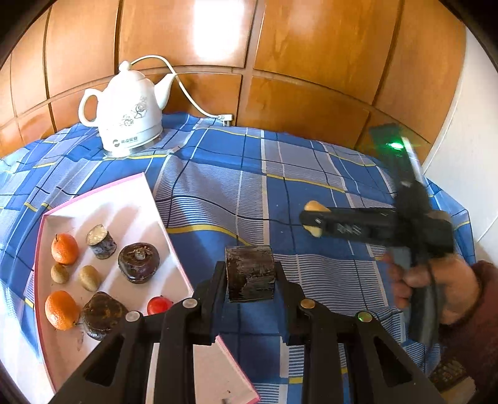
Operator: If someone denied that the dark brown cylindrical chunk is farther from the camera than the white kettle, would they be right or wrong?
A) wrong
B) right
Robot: B
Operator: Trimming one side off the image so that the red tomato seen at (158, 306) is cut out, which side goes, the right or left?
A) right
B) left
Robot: B
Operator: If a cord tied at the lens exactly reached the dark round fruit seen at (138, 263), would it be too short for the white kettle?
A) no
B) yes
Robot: B
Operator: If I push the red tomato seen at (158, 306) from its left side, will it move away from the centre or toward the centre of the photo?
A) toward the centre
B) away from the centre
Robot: A
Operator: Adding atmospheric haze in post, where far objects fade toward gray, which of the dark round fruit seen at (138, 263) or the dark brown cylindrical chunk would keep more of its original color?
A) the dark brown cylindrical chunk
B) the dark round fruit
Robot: A
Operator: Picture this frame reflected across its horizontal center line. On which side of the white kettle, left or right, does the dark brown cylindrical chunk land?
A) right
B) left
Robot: A
